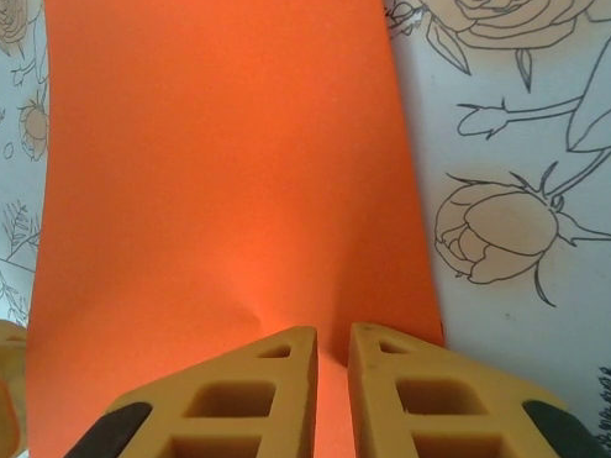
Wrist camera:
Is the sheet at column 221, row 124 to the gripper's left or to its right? Left
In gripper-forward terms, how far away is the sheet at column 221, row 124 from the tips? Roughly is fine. 3 cm
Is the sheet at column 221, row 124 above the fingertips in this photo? Yes
